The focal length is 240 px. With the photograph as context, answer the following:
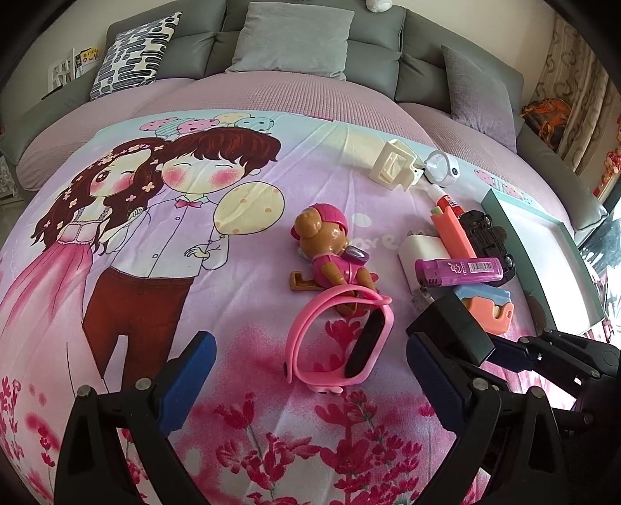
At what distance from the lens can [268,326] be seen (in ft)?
0.457

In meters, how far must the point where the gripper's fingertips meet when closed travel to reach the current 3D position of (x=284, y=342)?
0.017

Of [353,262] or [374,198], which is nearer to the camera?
[353,262]

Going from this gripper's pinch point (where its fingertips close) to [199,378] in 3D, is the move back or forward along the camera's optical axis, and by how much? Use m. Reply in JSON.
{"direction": "back", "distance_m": 0.042}

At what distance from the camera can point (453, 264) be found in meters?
0.146

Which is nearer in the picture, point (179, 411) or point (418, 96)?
point (179, 411)

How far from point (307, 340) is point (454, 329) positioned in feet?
0.289

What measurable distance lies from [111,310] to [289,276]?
5.17 inches

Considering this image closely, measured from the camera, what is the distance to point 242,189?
20.7cm

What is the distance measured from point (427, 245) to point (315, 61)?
77.1cm

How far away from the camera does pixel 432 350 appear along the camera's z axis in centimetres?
8.9

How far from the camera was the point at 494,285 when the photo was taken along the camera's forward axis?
0.515 feet

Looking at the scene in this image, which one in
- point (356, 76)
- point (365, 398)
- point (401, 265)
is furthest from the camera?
point (356, 76)

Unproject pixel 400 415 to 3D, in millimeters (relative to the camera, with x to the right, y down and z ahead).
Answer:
(55, 88, 115)

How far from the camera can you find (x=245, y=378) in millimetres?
118

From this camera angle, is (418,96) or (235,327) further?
(418,96)

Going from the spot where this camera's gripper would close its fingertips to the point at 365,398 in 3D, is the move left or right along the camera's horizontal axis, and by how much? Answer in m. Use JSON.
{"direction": "right", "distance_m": 0.033}

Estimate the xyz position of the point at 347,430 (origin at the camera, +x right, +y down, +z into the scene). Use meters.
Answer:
(0.021, 0.089, 0.108)

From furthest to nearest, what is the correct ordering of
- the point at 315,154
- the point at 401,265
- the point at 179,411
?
the point at 315,154 → the point at 401,265 → the point at 179,411

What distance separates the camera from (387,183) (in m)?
0.242

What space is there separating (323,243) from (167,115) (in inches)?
15.66

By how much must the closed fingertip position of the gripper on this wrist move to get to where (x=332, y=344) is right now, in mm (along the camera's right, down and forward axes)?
(14, 12, 9)

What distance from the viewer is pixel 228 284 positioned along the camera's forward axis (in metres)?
0.151

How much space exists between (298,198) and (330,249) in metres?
0.080

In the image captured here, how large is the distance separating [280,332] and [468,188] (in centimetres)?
34.7

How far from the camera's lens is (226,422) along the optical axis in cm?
10.1

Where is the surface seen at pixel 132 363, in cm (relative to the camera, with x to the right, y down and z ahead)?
(-10.8, 5.8, 10.7)
